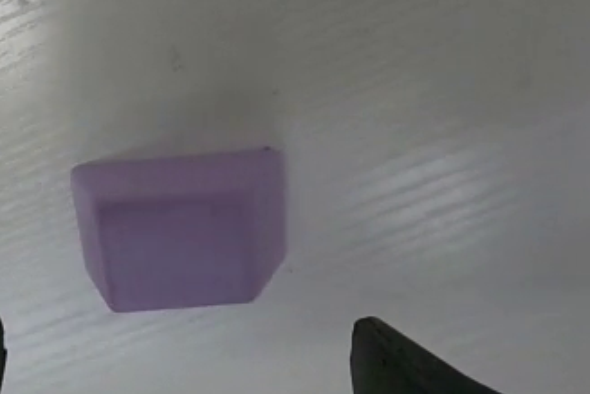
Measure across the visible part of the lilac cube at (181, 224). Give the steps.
True size ≈ 3.7 cm
Edge pixels: (176, 155), (188, 309)
Size in the image = √((188 − 176)² + (309 − 155)²) = 154 px
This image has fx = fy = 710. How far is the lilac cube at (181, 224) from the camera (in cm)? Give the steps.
Depth = focal length × true size ÷ size in the image = 710 × 3.7 ÷ 154 = 17.1 cm
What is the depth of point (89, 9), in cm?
16.0
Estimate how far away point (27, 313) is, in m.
0.19
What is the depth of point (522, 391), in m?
0.21
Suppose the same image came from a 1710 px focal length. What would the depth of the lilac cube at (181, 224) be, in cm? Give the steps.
Depth = focal length × true size ÷ size in the image = 1710 × 3.7 ÷ 154 = 41.1 cm
